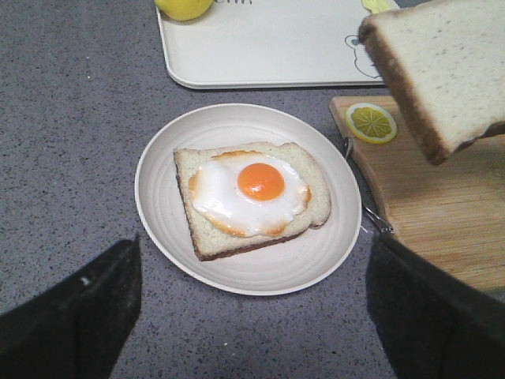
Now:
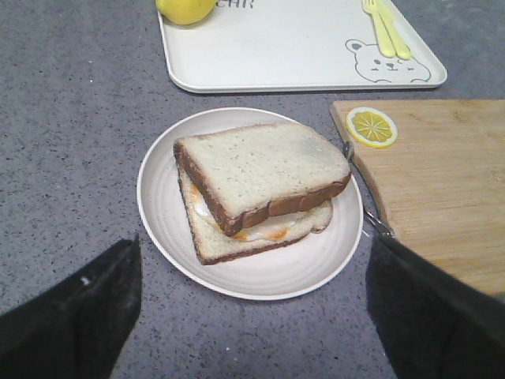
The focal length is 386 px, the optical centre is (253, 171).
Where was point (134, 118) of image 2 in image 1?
[132, 114]
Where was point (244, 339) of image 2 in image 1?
[242, 335]
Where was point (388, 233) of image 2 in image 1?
[387, 228]
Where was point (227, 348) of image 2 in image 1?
[225, 343]
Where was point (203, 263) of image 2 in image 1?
[201, 259]
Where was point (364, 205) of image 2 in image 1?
[363, 201]
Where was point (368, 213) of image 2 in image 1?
[367, 209]
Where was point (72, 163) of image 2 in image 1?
[70, 159]
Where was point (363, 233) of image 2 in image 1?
[361, 229]
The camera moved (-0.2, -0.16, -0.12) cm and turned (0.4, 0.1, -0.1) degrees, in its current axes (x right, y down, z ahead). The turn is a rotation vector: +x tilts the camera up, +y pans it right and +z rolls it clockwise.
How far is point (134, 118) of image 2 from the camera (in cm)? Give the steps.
In image 1: (132, 114)
Lens distortion: small
With the camera's turn undone = (132, 114) rotated by (-0.4, -0.1, 0.1) degrees = (131, 117)
Disparity in x = 131 − 134 = -3 px, too small to triangulate
Depth by eye ≈ 39.7 cm
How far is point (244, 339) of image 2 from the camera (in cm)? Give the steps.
In image 1: (242, 335)
Lens distortion: small
With the camera's turn undone = (242, 335) rotated by (-0.4, -0.1, 0.1) degrees = (241, 338)
Disparity in x = 241 − 244 = -3 px, too small to triangulate
Depth by eye ≈ 28.6 cm
